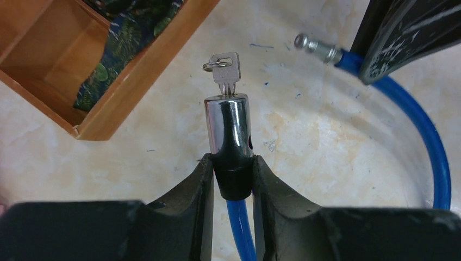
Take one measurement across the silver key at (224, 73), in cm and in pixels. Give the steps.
True span ≈ 1.6 cm
Opposite edges: (213, 76), (239, 71)
Span in pixels = √((239 − 213)² + (76 − 71)²) = 26 px
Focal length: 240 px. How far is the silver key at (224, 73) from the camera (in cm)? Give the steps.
Depth = focal length × true span ÷ span in pixels = 240 × 1.6 ÷ 26 = 14.8 cm
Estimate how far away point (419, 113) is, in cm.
18.4
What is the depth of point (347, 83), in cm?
23.9
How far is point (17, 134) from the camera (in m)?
0.229
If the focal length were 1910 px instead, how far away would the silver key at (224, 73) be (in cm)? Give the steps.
Depth = focal length × true span ÷ span in pixels = 1910 × 1.6 ÷ 26 = 117.5 cm
